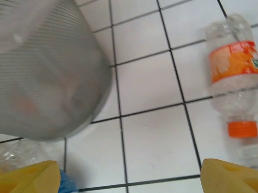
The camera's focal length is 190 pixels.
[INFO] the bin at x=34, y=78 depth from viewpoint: 19 cm
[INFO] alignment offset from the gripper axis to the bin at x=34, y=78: Left 9 cm, up 1 cm
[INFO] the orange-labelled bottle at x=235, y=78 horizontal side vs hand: Right
